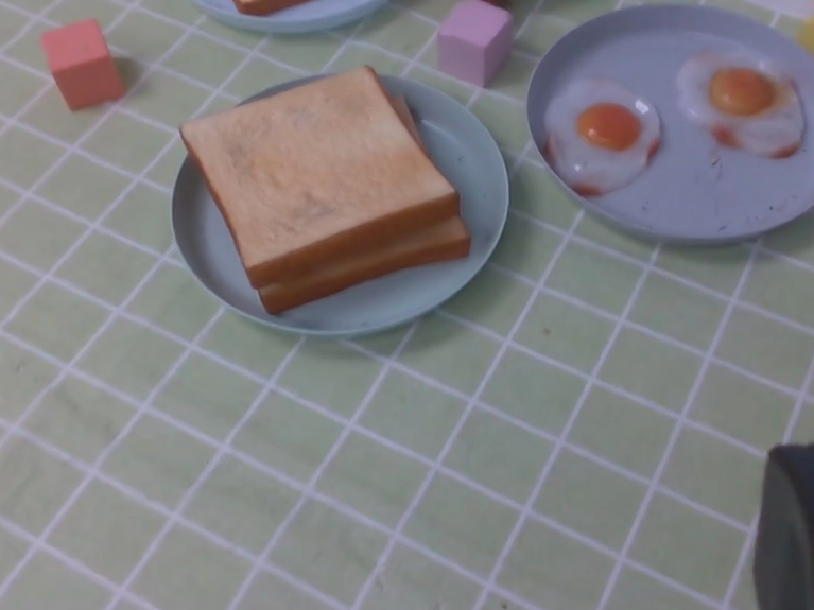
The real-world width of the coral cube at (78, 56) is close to three centimetres.
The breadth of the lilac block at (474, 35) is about five centimetres.
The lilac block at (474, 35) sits fifty-eight centimetres from the camera.
